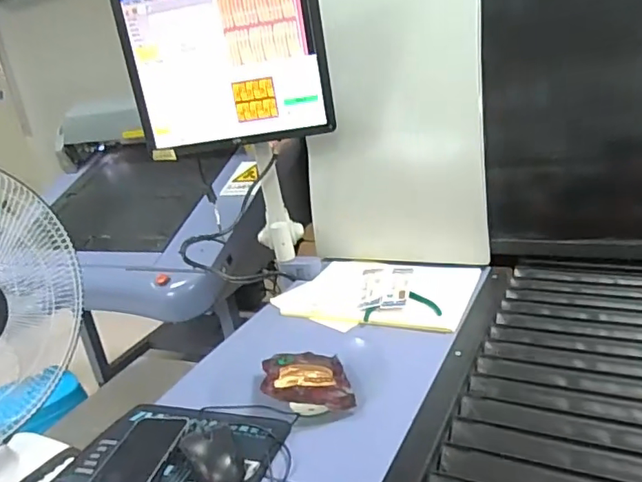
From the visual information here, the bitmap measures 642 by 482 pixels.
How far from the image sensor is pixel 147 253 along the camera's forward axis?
165.8 centimetres

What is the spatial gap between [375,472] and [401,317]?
33.2cm

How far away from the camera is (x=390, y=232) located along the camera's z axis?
42.62 inches

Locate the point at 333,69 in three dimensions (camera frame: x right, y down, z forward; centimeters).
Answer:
(2.6, -34.4, 107.9)

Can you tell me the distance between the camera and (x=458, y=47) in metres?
0.973

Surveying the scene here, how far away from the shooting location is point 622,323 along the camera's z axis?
799mm

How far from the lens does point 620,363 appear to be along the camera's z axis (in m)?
0.717

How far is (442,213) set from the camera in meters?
1.028

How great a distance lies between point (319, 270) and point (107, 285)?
78.4 cm

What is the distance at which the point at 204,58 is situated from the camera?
3.227ft

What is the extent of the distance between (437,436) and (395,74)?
691mm

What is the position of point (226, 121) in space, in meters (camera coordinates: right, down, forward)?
(-0.176, -0.225, 1.008)

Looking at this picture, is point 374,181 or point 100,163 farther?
point 100,163

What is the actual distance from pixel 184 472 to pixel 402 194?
2.145 ft

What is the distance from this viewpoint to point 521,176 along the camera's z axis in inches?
58.12

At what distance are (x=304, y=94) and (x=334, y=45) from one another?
0.573ft

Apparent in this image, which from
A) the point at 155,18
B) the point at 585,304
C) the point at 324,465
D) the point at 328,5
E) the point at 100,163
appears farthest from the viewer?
the point at 100,163

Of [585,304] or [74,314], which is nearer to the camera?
[585,304]

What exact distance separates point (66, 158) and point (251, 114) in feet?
5.460

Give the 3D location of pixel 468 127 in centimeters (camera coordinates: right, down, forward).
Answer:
(26.6, -20.5, 96.6)

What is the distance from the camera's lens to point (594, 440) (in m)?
0.582

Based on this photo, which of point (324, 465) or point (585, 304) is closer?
point (324, 465)

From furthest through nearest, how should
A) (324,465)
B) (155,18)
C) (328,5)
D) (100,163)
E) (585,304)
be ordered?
1. (100,163)
2. (328,5)
3. (155,18)
4. (585,304)
5. (324,465)
